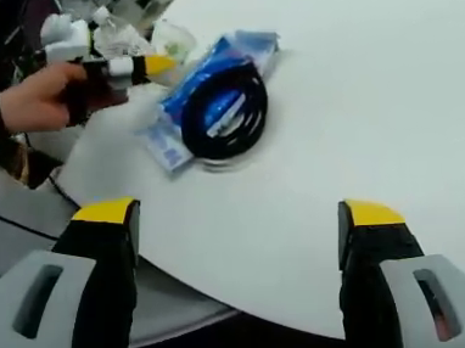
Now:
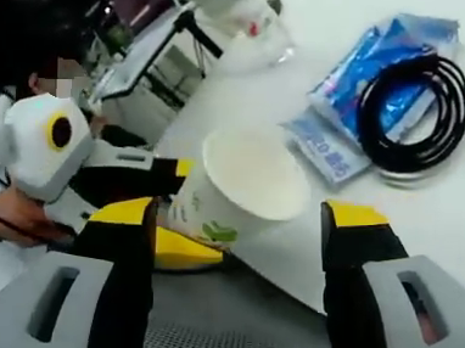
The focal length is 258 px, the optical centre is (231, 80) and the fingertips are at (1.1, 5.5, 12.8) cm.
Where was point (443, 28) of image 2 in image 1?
[264, 40]
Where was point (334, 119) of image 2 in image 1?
[170, 123]
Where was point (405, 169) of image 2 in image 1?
[219, 157]
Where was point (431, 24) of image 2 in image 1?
[254, 38]
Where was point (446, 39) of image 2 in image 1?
[265, 49]
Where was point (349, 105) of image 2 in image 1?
[179, 111]
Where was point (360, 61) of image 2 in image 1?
[197, 74]
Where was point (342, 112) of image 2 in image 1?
[174, 118]
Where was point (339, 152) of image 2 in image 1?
[174, 148]
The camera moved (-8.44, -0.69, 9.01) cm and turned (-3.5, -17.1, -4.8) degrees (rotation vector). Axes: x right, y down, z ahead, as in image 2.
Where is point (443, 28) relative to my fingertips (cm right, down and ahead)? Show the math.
In image 1: (264, 40)
Lens distortion: too large to triangulate
Estimated depth ~ 19.8 cm
Right of the camera ~ 22.1 cm
Down from the camera ~ -5.4 cm
From the fingertips = (right, down, depth) - fingertips = (22.1, -5.4, 19.8) - (1.1, 5.5, 12.8) = (21.0, -10.9, 7.0) cm
Would closing now pinch that exact spot? no
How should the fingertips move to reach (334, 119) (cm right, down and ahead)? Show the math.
In image 1: (170, 123)
Lens distortion: too large to triangulate
Estimated depth ~ 23.9 cm
Right of the camera ~ 10.1 cm
Down from the camera ~ 3.9 cm
From the fingertips = (right, down, depth) - fingertips = (10.1, 3.9, 23.9) - (1.1, 5.5, 12.8) = (9.0, -1.6, 11.1) cm
Would closing now pinch that exact spot? no
